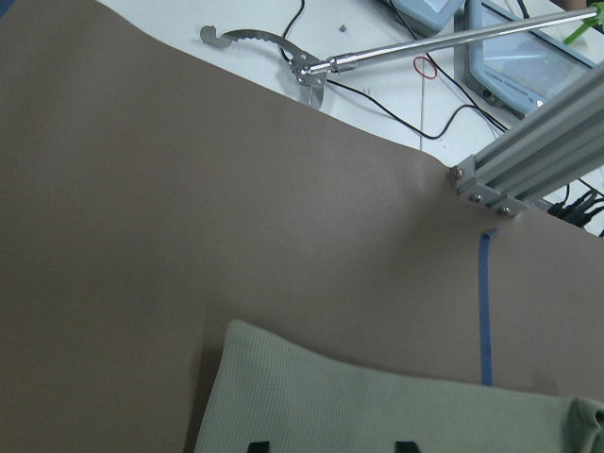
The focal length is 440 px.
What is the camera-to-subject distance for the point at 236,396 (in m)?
0.247

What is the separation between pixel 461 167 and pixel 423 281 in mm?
117

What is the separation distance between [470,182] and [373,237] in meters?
0.109

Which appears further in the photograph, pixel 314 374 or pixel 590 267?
pixel 590 267

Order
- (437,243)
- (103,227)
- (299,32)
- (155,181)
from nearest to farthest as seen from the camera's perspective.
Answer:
1. (103,227)
2. (155,181)
3. (437,243)
4. (299,32)

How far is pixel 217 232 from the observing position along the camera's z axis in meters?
0.282

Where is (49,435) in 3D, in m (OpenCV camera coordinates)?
(-0.119, 0.097, 0.205)

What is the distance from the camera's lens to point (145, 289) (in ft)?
0.821

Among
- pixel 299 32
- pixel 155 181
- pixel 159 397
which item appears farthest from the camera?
pixel 299 32

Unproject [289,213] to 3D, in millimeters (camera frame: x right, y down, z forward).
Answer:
(-9, -11, 311)

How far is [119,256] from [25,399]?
83 mm

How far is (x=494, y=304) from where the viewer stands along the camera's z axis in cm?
35.4

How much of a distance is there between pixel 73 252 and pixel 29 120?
0.291 feet

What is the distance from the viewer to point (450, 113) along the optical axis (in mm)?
618

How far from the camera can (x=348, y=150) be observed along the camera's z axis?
0.358 metres

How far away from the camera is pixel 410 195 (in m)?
0.366

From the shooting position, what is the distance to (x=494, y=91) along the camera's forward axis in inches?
25.48

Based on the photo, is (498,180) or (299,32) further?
(299,32)

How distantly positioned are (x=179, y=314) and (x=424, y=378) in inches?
6.66

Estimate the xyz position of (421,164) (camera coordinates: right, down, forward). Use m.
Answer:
(0.104, -0.057, 0.385)

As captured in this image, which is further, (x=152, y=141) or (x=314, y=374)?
(x=152, y=141)

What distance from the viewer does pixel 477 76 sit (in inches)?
25.37

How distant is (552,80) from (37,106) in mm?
767
